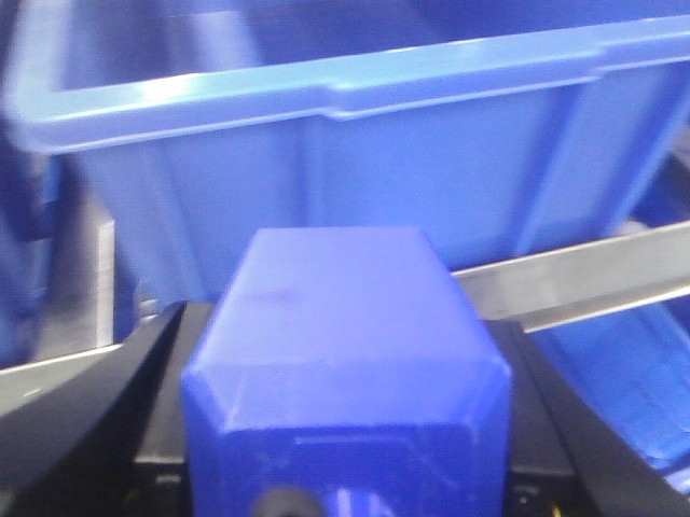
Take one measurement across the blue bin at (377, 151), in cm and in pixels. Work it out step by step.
True size ≈ 32.7 cm
Endpoints: (31, 151), (664, 151)
Size in the image = 664 − 31 = 633 px
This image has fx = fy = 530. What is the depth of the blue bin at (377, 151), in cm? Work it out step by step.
Depth = focal length × true size ÷ size in the image = 530 × 32.7 ÷ 633 = 27.4 cm
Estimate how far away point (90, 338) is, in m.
0.321
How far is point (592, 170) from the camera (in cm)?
31.6
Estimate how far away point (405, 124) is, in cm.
23.8
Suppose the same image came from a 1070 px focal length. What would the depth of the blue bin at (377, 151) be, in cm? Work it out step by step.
Depth = focal length × true size ÷ size in the image = 1070 × 32.7 ÷ 633 = 55.3 cm
